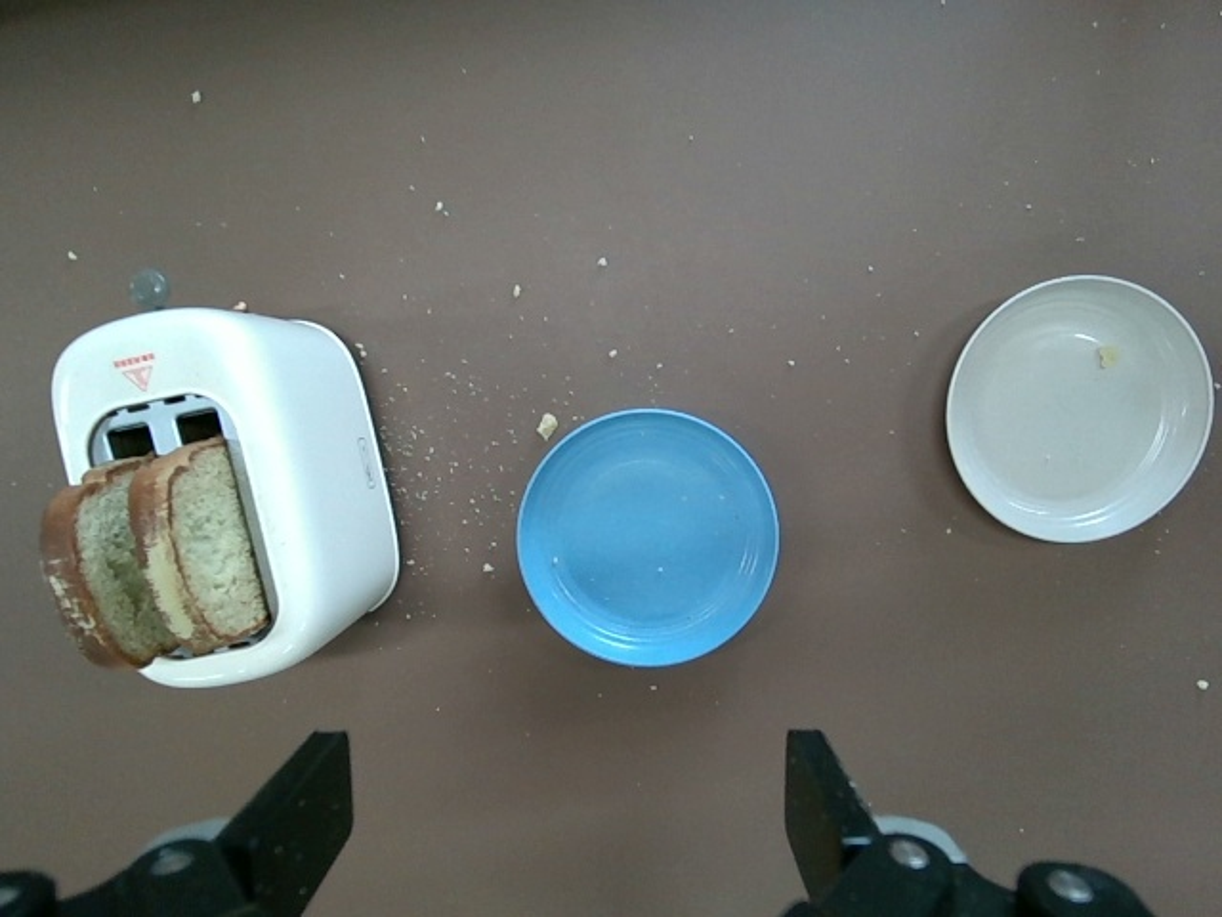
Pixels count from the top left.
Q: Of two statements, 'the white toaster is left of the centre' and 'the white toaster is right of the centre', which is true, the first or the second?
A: the first
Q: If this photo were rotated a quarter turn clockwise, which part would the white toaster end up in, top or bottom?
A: top
